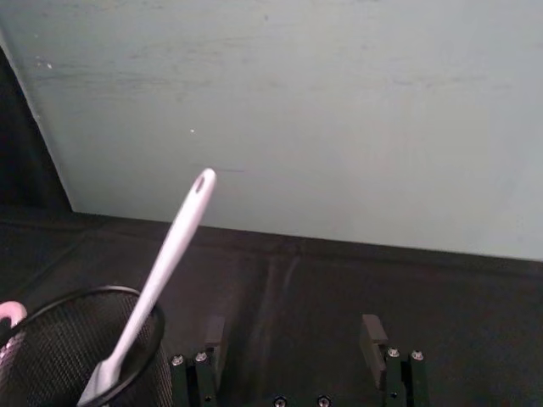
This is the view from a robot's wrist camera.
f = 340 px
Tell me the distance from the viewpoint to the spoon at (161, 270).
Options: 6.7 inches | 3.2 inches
6.7 inches
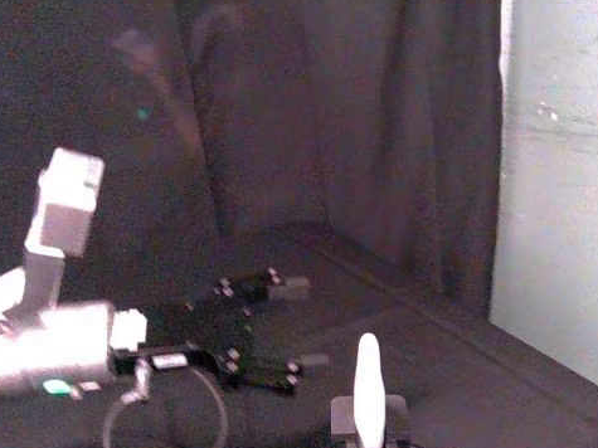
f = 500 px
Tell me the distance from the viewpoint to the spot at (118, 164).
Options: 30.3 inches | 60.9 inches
30.3 inches
